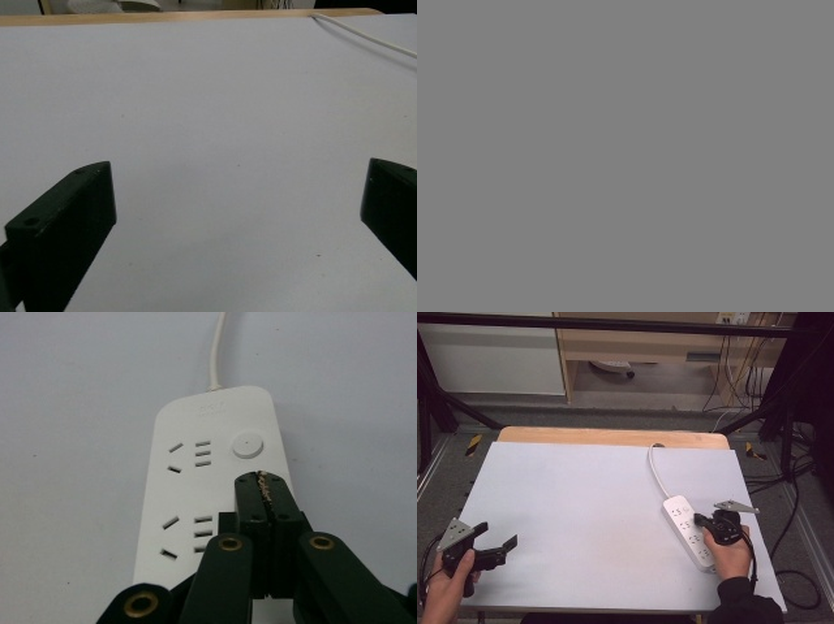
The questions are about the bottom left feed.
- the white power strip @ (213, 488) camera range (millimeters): 128
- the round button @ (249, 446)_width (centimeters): 1.4
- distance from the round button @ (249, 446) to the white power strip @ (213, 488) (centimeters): 2.6
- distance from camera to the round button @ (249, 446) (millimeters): 134
